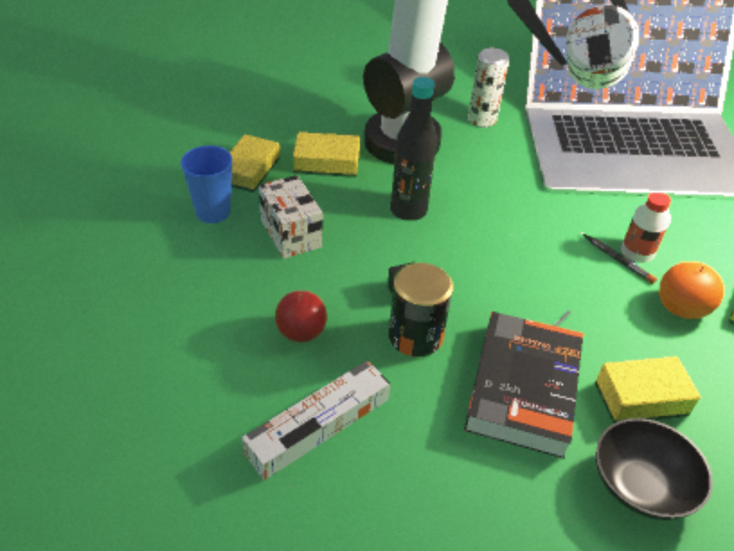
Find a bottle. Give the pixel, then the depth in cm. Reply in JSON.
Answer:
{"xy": [646, 229], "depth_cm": 111.9}

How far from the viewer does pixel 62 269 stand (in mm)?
1092

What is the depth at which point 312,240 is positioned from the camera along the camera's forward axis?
3.712 ft

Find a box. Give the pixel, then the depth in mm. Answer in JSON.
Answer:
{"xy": [315, 418], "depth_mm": 895}

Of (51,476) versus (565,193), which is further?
(565,193)

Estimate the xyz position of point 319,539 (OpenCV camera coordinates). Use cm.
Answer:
(-5.3, 28.9, 83.0)

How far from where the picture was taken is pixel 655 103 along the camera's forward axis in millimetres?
1423

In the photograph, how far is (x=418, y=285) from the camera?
3.129ft

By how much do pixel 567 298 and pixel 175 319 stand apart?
0.556m

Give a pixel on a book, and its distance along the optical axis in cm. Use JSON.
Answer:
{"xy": [526, 384], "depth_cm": 95.2}

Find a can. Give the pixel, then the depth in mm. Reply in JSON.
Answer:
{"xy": [420, 308], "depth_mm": 941}

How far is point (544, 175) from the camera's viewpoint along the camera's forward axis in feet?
4.203

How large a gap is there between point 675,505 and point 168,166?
906mm

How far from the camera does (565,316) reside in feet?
3.514

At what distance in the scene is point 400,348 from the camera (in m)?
1.008

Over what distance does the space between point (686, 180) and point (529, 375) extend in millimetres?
535

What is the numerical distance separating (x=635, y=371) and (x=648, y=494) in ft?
0.492

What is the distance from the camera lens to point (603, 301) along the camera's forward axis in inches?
43.43

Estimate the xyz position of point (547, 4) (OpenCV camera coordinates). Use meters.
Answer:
(0.320, -0.482, 1.370)
